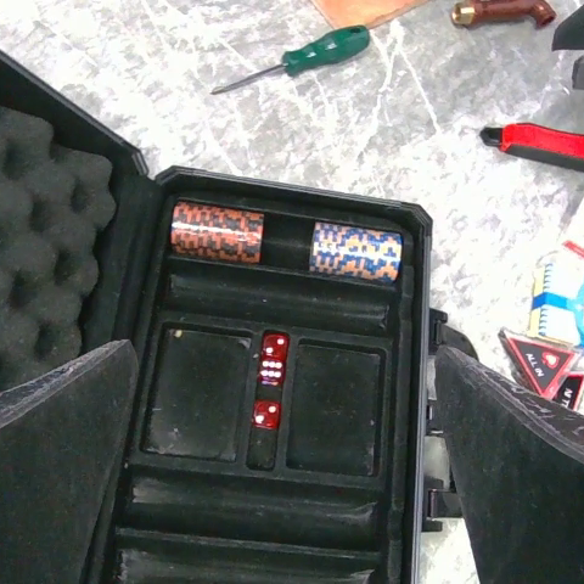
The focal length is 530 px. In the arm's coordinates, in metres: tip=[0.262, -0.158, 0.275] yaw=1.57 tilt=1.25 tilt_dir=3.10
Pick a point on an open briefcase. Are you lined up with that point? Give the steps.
Open briefcase: at (264, 499)
Where the gripper would land, going straight down: (251, 437)
Gap right in the image ≈ 0.012 m
Gap up in the image ≈ -0.041 m
Image right, in the arm's axes = (cos(yaw), sin(yaw)) = (cos(1.57), sin(1.57)) = (0.001, 1.000)
Image up, in the arm's axes = (-sin(yaw), cos(yaw)) = (-1.000, 0.001)
Move = gap right × image right + gap up × image up = 0.012 × (0.001, 1.000) + (-0.041) × (-1.000, 0.001) = (0.041, 0.012) m
Target = tip + move = (0.262, -0.158) + (0.041, 0.012) = (0.303, -0.146) m
Length of the move = √(0.041² + 0.012²) = 0.043 m
Lined up (within 0.02 m)? 0.043 ≥ 0.02, so no
